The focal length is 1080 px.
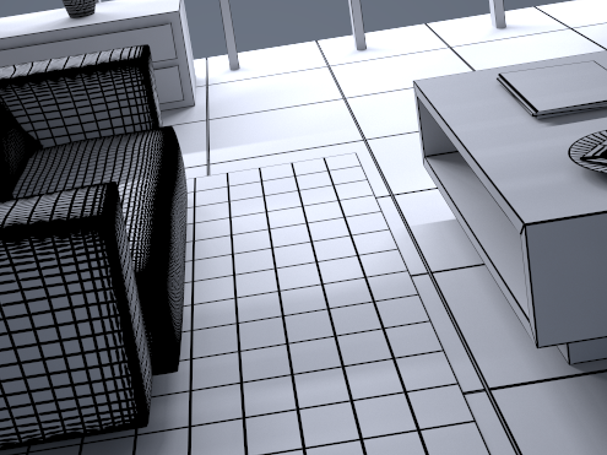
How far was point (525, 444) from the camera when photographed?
7.47ft

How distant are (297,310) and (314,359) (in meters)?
0.26

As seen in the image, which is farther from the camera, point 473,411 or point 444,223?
point 444,223

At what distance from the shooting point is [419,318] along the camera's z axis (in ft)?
9.18

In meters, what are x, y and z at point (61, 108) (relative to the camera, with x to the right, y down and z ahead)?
(-0.79, -0.39, 3.52)

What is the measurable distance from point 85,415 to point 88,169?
1.10 meters

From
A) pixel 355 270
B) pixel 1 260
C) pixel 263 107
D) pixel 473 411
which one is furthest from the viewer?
pixel 263 107

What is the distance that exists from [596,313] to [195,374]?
3.10 ft

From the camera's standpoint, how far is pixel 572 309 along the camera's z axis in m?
2.36

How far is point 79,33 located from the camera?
4.75m

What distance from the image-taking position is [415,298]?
290 cm

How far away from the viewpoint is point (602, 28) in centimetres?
520

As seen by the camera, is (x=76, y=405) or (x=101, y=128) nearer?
(x=76, y=405)

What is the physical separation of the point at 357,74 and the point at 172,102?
34.6 inches

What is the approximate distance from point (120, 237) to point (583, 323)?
3.23ft

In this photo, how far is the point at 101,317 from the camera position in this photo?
2.27 metres

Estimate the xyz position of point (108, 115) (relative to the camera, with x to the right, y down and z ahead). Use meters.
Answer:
(-0.64, -0.36, 3.55)

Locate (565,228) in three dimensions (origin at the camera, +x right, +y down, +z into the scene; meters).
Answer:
(0.54, 0.00, 2.29)

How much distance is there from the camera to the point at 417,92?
334 cm

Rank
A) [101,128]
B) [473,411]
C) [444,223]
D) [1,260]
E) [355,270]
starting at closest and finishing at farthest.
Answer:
[1,260]
[473,411]
[355,270]
[444,223]
[101,128]

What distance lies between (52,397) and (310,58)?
3.40 meters

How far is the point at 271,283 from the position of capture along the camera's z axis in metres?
3.09
